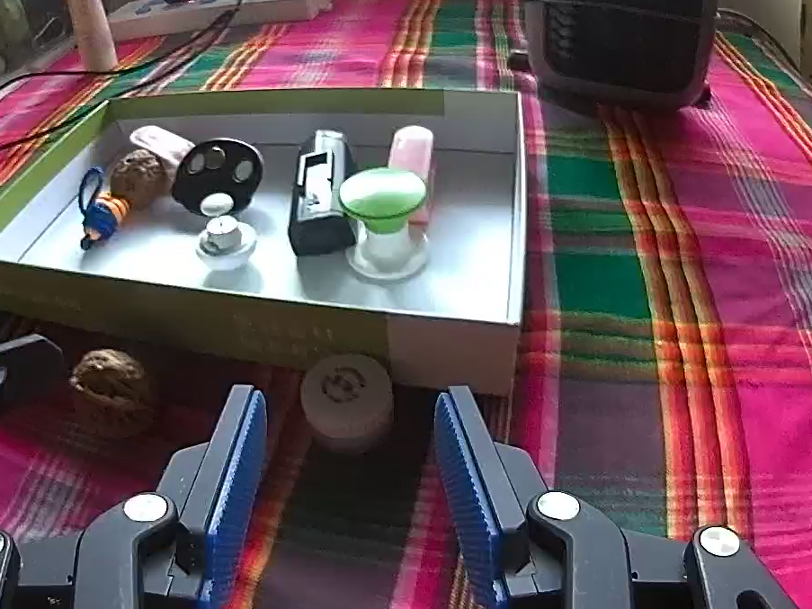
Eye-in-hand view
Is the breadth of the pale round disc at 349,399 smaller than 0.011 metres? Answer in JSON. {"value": false}
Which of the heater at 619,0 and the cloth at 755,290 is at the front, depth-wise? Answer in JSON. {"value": "cloth"}
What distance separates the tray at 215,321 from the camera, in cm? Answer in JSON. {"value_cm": 17.9}
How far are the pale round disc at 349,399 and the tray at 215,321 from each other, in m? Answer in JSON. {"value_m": 0.053}
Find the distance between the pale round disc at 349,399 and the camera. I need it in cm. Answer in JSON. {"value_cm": 15.7}
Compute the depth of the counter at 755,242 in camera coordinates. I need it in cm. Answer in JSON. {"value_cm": 20.3}
